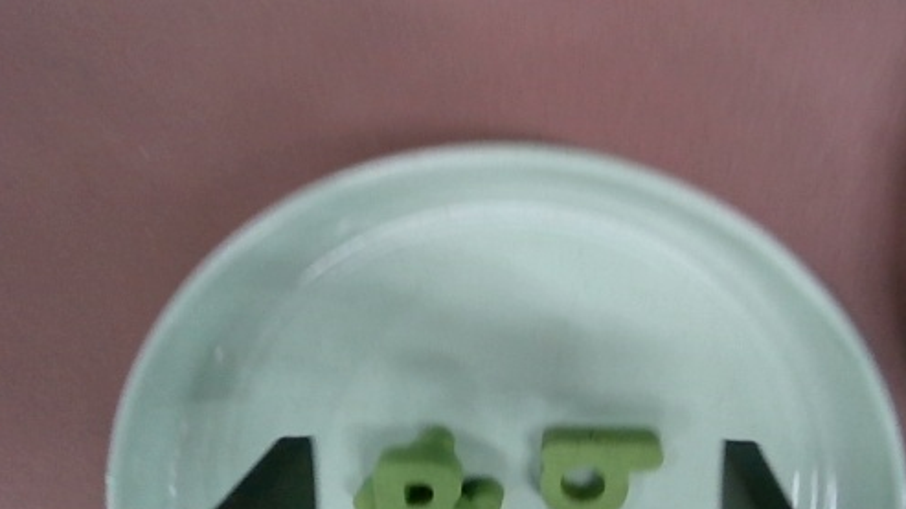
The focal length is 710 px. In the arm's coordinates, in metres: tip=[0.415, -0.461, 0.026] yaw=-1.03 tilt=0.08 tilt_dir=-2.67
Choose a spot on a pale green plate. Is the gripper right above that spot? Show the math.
Pale green plate: at (497, 293)
Spot straight below the gripper: (525, 426)
Offset right in the picture ~ -0.007 m
Offset up in the picture ~ 0.038 m
Picture right, in the arm's axes = (cos(yaw), sin(yaw)) = (cos(-1.03), sin(-1.03)) = (0.515, -0.857)
Picture up, in the arm's axes = (-sin(yaw), cos(yaw)) = (0.857, 0.515)
Move = offset right * picture right + offset up * picture up = -0.007 * (0.515, -0.857) + 0.038 * (0.857, 0.515) = (0.029, 0.026) m
Goal = tip + move = (0.415, -0.461) + (0.029, 0.026) = (0.444, -0.435) m
Length of the move = sqrt(0.029**2 + 0.026**2) = 0.039 m
Lined up (within 0.02 m)? 0.039 >= 0.02, so no
